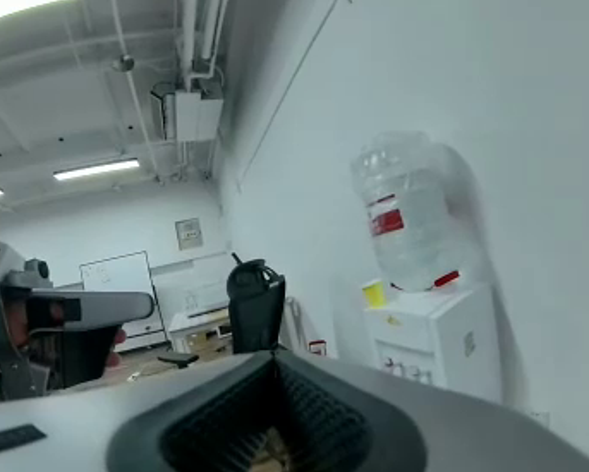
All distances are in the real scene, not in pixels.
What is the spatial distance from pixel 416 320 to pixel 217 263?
13.515ft

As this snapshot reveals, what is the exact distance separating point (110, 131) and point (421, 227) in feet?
13.062

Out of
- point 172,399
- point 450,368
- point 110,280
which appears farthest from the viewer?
point 110,280

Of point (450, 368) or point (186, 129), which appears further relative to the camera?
point (186, 129)

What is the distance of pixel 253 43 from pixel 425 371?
8.209 feet

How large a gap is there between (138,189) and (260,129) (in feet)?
10.315

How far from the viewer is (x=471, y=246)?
0.738 metres

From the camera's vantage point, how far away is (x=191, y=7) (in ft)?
4.170

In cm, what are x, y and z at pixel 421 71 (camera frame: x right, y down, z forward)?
(43.3, -54.6, 73.5)

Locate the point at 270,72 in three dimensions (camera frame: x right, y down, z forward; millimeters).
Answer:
(-172, -1234, 1751)

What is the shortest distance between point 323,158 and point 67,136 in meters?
3.617

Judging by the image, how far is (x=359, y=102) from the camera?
1.041 m

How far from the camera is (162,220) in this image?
4.178 meters

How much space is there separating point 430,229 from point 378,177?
205mm

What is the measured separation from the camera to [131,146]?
331.8 cm

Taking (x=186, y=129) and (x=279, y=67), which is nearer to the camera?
(x=279, y=67)

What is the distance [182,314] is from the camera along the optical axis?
2311 mm

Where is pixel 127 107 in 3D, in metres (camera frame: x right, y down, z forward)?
(-2.121, -1.640, 2.725)

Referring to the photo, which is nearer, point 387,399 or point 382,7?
point 387,399

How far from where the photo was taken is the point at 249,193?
2810 mm

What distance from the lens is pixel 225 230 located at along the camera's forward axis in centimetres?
447.2

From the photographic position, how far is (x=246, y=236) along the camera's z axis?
3.303 metres

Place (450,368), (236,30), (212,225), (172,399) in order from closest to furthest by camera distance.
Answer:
(172,399) → (450,368) → (236,30) → (212,225)
